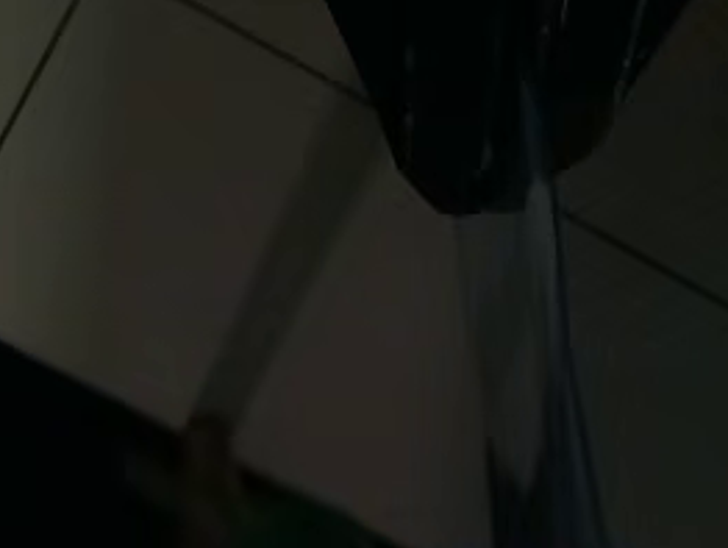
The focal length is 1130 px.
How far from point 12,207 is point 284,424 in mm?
220

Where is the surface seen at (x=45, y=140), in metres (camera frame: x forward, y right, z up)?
(0.723, -0.202, 0.085)

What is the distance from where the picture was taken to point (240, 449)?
714mm

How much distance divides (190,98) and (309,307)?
152 mm

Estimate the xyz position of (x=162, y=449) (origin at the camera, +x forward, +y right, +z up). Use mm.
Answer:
(729, -130, -113)

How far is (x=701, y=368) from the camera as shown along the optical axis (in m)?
0.715

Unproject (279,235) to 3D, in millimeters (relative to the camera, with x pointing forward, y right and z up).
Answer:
(715, -53, 24)

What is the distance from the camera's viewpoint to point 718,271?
71.2 cm

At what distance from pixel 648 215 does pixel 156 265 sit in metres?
0.314

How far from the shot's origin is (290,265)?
71.4 cm

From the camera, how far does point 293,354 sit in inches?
28.04

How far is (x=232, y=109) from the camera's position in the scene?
0.717 m

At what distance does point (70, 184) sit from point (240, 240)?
0.370ft

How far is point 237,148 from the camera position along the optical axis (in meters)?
0.714

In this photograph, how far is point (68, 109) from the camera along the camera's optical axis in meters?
0.724

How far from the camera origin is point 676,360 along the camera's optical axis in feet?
2.347

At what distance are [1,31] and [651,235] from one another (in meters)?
0.438

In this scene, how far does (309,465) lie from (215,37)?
278 millimetres
